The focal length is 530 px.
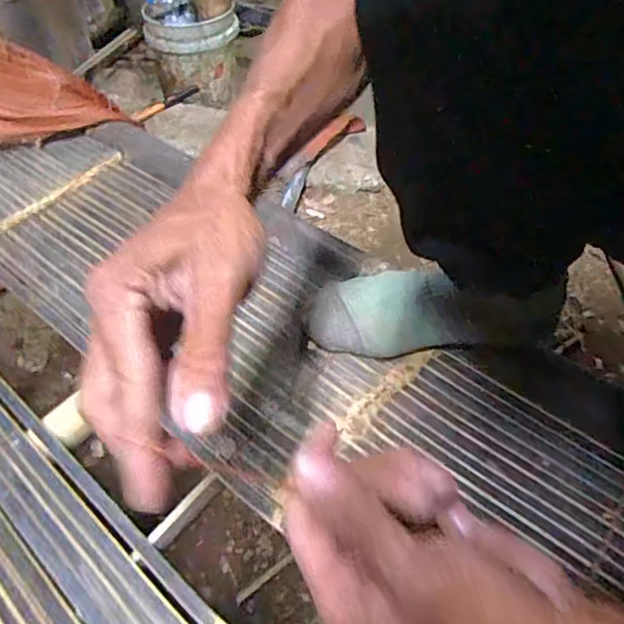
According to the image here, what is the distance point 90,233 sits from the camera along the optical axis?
24.32 inches

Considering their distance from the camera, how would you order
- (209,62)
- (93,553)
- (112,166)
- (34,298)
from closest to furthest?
(93,553) → (34,298) → (112,166) → (209,62)

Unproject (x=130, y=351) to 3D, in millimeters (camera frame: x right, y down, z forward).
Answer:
(-78, 16, 225)

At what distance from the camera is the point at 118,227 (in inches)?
24.48

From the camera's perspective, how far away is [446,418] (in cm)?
47.7

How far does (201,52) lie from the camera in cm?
153.4

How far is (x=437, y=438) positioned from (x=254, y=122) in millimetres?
310

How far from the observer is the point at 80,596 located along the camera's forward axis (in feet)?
1.23

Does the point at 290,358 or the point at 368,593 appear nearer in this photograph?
the point at 368,593

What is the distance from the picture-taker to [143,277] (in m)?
0.23

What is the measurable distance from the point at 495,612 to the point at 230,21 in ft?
5.57

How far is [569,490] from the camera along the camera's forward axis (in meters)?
0.44

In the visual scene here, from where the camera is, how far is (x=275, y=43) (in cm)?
30.3

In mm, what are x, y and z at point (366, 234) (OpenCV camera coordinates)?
(109, -160, 1065)

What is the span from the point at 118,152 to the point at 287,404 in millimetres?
458

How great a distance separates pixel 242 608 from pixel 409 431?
1.359 feet

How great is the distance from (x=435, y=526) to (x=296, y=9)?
28.6 cm

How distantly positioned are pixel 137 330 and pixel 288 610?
621mm

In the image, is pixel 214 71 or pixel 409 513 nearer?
pixel 409 513

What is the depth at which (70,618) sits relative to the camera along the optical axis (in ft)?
1.21

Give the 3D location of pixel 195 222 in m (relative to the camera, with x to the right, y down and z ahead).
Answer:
(-0.054, -0.042, 0.239)

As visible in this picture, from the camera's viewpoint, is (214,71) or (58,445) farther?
(214,71)

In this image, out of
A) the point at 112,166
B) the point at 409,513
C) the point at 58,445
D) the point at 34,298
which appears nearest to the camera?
the point at 409,513
